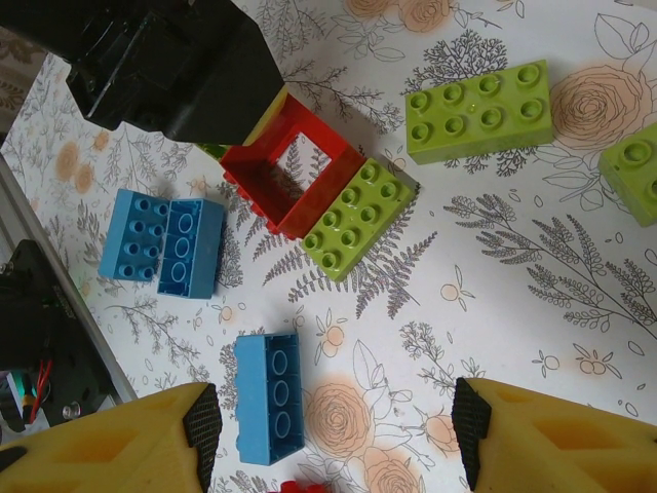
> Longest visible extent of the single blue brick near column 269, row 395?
I'd put the single blue brick near column 269, row 395 at 63 millimeters.
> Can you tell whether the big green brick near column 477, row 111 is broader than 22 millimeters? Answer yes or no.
yes
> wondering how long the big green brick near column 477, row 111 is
Around 63 millimeters, longest side.
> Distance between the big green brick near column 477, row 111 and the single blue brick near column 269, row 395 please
Best guess: 173 millimeters.
